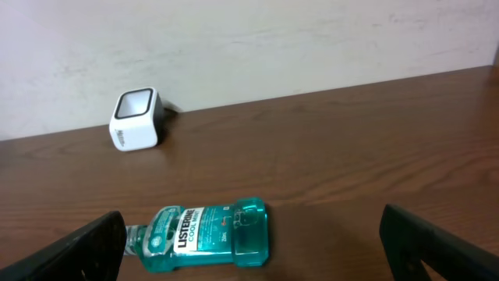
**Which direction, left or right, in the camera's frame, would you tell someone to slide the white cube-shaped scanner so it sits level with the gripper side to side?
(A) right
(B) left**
A

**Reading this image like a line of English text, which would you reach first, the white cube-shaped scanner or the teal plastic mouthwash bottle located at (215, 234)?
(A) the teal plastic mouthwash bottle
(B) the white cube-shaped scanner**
B

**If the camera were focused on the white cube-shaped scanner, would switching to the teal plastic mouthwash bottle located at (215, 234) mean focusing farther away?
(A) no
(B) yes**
A

